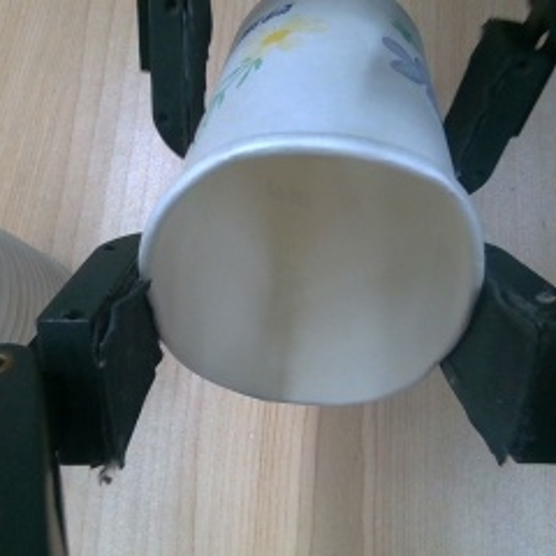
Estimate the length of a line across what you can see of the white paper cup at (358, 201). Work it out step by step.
Physical span ≈ 4.8 cm
Endpoints: (163, 201), (466, 201)
Span in pixels = 466 - 163 = 303 px
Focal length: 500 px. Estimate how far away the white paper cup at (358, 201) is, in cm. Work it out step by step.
Distance = focal length × physical span / span in pixels = 500 × 4.8 / 303 = 7.9 cm
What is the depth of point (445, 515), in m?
0.195
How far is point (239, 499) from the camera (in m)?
0.200
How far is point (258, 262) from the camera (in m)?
0.086
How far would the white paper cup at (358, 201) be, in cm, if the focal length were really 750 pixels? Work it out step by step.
Distance = focal length × physical span / span in pixels = 750 × 4.8 / 303 = 11.9 cm
